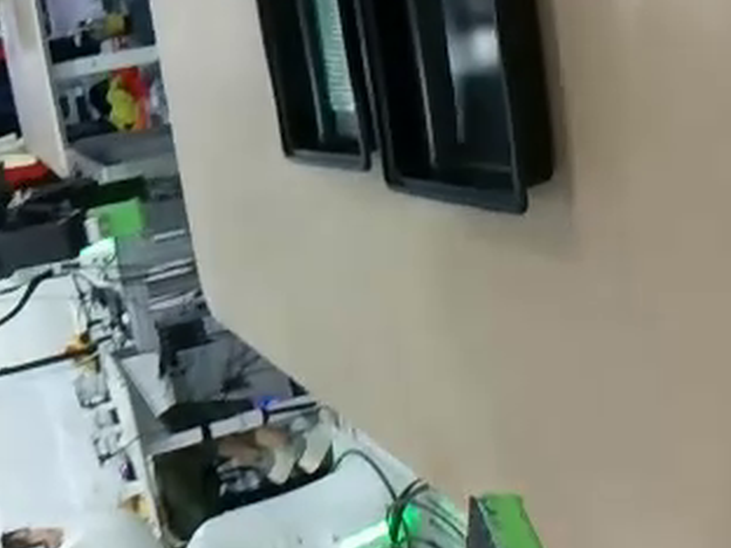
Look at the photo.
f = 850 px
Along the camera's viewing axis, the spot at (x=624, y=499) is 0.418m out.
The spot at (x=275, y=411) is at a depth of 3.040m.
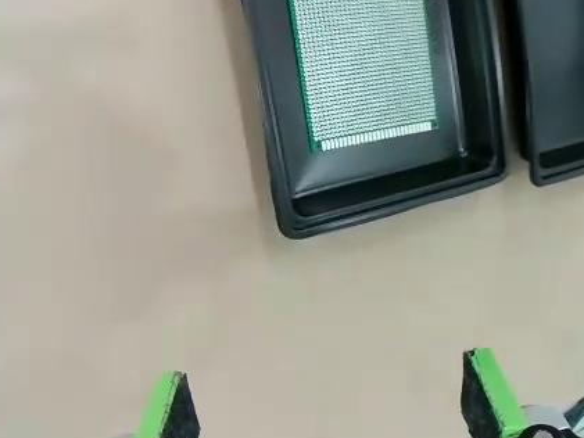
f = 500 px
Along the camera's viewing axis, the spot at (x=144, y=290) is 0.265m out.
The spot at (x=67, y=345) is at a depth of 0.261m.
